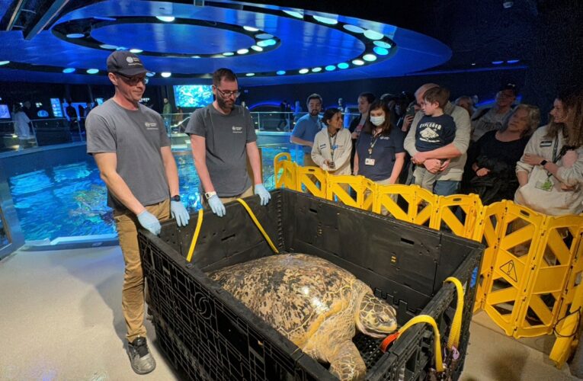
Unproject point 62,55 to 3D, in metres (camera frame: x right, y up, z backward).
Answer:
(-7.78, 4.59, -9.90)

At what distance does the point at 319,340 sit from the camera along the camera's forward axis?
1457mm

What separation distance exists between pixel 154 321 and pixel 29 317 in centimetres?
134

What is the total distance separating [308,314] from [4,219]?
3753 millimetres

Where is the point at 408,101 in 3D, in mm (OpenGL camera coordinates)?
(1756, 1337, -4398)

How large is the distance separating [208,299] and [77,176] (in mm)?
11037

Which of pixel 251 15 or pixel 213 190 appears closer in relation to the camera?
pixel 213 190

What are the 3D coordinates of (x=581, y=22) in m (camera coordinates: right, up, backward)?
(3.38, 1.96, -3.41)

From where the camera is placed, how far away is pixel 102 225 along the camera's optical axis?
650cm

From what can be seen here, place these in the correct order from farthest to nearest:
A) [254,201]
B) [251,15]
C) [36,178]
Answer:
1. [36,178]
2. [251,15]
3. [254,201]

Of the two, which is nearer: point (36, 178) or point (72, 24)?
point (72, 24)

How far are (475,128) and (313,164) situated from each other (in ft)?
6.95

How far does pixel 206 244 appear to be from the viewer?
6.32ft

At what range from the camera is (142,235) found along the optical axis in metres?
1.57

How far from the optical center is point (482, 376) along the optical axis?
183 centimetres

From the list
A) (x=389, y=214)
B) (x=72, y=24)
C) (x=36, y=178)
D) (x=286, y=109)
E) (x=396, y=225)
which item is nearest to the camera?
(x=396, y=225)

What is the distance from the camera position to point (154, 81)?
58.3ft

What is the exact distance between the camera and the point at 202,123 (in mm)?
2332

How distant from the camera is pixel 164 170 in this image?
205 centimetres

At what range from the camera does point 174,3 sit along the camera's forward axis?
452 cm

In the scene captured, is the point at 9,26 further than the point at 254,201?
Yes

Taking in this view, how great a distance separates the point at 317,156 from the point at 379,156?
798mm

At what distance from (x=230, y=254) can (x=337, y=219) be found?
0.80m
